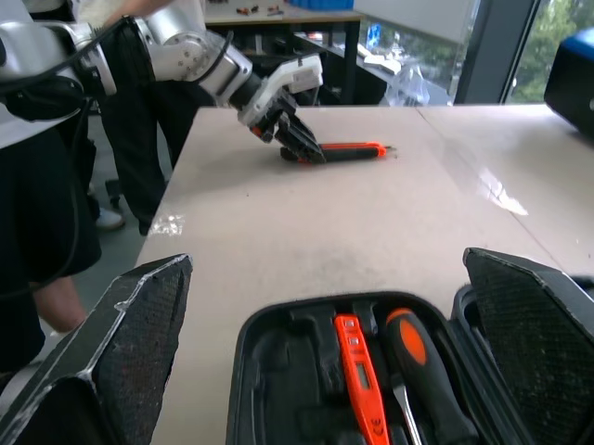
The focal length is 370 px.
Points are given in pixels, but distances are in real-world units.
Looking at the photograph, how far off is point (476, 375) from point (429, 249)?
145mm

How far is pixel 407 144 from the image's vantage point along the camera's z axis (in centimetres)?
51.4

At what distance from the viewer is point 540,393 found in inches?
2.71

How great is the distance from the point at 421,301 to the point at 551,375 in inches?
7.49

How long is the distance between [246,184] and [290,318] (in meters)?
0.21

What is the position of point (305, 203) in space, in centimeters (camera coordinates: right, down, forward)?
(1.4, -2.0, 38.8)

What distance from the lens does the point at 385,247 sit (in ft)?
1.11

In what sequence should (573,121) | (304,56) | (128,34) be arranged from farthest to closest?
(573,121) → (304,56) → (128,34)

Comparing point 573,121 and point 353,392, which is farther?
point 573,121

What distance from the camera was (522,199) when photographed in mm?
411

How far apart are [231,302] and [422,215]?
0.22 m

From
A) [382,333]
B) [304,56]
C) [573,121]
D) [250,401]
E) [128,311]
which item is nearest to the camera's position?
[128,311]

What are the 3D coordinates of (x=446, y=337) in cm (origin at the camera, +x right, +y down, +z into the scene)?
(9.9, 7.4, 23.4)

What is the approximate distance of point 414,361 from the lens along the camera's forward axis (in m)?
0.22

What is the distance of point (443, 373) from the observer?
0.21 meters

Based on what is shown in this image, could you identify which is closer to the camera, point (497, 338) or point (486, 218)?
point (497, 338)

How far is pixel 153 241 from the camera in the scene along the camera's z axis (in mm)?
355

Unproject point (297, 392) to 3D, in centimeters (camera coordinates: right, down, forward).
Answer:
(0.3, 10.1, 21.6)

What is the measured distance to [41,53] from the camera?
30.0 cm

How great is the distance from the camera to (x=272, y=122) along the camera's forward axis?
426 mm

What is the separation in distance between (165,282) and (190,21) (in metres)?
0.37

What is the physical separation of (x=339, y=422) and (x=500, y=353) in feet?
0.49

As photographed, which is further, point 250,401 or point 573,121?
point 573,121
